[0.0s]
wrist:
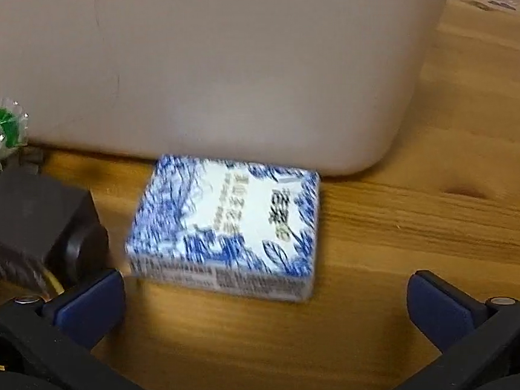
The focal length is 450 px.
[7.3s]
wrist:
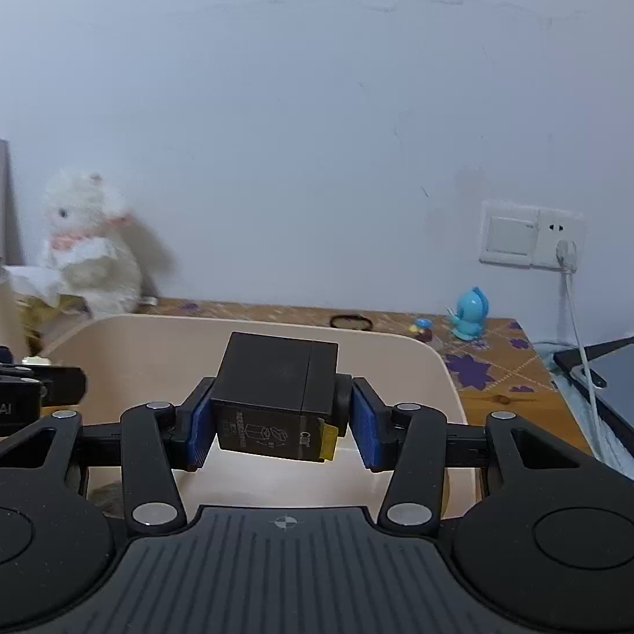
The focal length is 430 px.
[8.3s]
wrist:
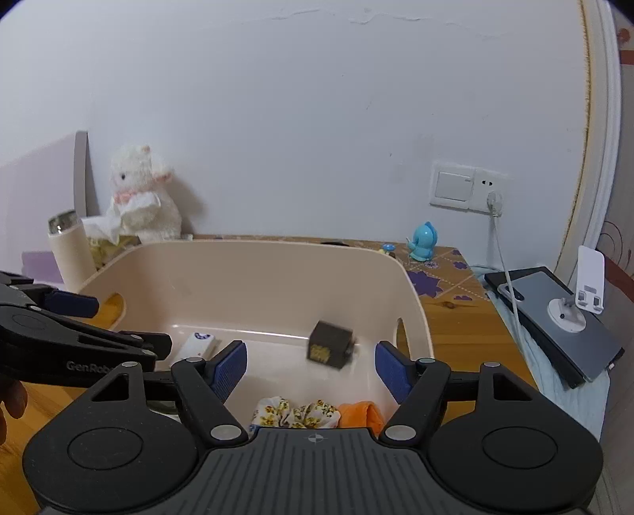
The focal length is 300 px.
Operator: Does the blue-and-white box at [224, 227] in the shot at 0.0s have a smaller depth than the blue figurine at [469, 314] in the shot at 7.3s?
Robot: yes
